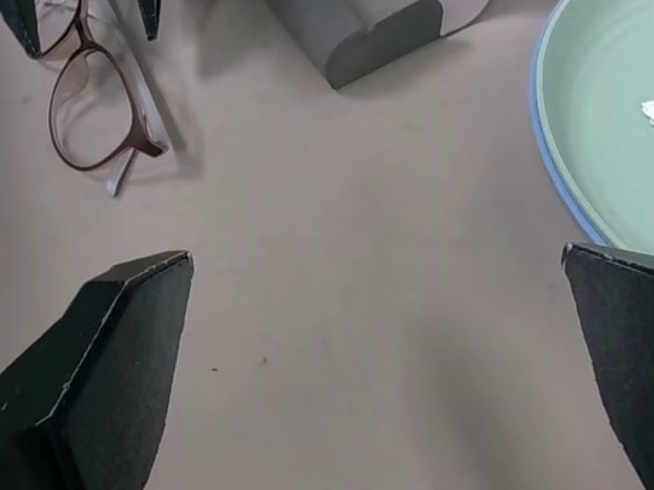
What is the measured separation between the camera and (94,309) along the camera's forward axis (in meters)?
0.068

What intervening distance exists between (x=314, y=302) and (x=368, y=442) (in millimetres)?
41

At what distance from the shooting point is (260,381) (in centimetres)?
15.4

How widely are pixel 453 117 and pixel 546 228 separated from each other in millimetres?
49

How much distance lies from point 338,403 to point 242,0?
0.520 ft

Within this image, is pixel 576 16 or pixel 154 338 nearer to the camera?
pixel 154 338

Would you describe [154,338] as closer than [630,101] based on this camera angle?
Yes

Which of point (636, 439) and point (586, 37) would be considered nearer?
point (636, 439)

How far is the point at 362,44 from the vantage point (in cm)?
18.6

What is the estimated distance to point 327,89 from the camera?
0.198 m

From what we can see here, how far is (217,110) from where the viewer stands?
0.196m

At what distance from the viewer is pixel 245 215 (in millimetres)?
178

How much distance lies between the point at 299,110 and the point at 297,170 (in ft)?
0.082

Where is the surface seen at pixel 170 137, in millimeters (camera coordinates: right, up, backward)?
(-55, 38, -192)

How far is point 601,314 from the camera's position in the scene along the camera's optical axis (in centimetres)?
8.8

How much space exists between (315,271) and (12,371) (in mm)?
110

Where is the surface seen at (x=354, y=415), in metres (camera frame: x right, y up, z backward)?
(0.007, -0.044, -0.147)

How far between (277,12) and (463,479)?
0.167m

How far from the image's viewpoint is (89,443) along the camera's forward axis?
0.203ft

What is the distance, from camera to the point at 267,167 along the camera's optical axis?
185mm

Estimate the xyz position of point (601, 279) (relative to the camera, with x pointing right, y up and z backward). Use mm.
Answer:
(42, -5, -87)

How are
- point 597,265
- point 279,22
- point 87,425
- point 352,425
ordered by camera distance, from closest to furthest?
point 87,425 < point 597,265 < point 352,425 < point 279,22

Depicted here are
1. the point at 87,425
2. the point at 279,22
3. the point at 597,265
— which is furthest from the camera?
the point at 279,22
